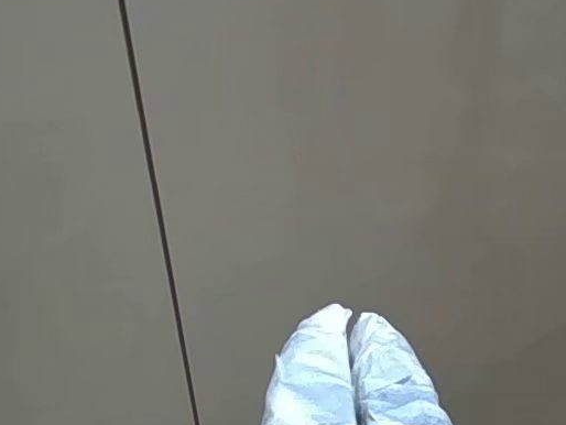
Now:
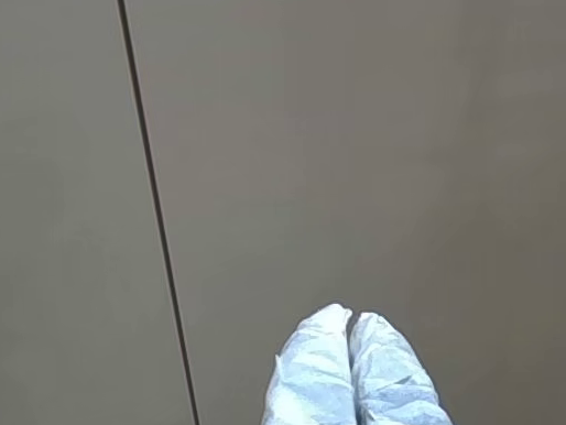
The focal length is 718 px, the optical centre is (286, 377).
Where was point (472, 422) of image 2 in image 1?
[473, 422]
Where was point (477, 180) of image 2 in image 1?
[475, 182]
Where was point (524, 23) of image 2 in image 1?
[521, 27]
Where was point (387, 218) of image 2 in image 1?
[385, 220]
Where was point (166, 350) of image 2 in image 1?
[166, 352]
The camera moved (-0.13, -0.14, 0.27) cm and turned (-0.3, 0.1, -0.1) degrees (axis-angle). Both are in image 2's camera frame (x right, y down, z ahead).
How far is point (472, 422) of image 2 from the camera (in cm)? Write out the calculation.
In image 1: (473, 422)
Lens distortion: small
Corrected for the turn = (473, 422) rotated by (0.3, -0.1, 0.1) degrees = (472, 419)
Parallax in y = 419 − 422 = -3 px, too small to triangulate
Estimated depth ≈ 79.1 cm
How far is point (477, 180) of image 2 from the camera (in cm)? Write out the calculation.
In image 1: (475, 182)
Lens distortion: small
Corrected for the turn = (475, 182) rotated by (0.3, -0.1, 0.1) degrees = (474, 178)
Parallax in x = 474 − 477 = -3 px, too small to triangulate
Estimated depth ≈ 58.5 cm
